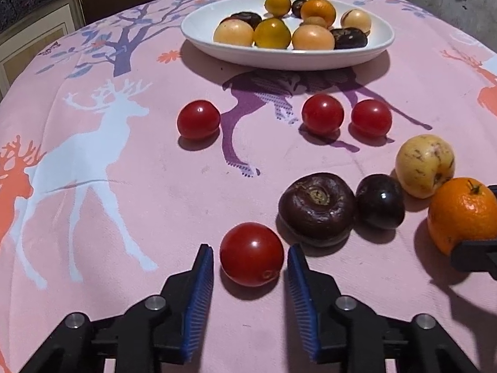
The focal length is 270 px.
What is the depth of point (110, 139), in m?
0.204
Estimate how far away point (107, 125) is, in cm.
21.7
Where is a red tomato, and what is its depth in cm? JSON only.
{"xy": [252, 254], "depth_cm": 11.3}
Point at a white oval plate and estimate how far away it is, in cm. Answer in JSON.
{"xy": [209, 44], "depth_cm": 22.0}
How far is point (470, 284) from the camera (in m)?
0.111
